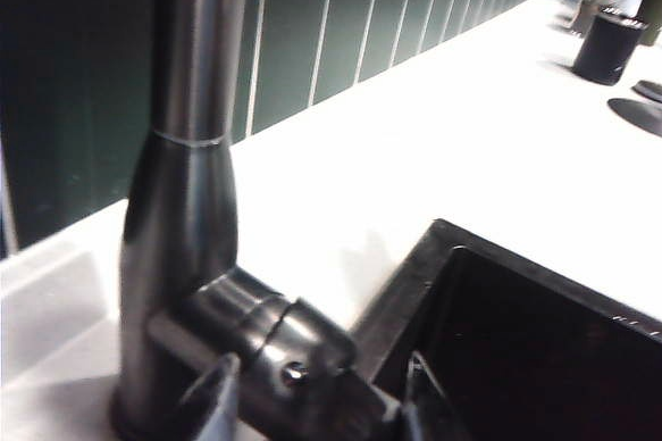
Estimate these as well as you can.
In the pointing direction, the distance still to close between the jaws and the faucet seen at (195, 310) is 2.6 inches.
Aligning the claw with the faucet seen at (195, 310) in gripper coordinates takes 2.0 inches to the left and 1.9 inches down.
